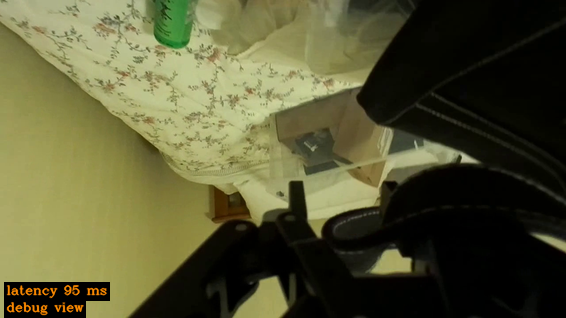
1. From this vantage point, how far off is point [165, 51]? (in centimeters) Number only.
71.4
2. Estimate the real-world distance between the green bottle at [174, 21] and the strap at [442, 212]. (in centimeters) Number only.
60.3
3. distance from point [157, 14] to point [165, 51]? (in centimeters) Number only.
13.9
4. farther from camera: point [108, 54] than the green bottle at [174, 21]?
yes
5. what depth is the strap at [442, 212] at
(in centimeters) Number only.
12.4
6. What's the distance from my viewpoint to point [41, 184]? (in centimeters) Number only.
81.5
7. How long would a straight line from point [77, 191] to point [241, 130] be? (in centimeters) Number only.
51.2
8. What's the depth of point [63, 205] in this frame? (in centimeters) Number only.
89.4
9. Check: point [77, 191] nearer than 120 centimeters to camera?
yes
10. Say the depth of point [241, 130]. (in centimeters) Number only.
105.2
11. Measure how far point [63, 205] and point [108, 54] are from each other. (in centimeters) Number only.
47.0
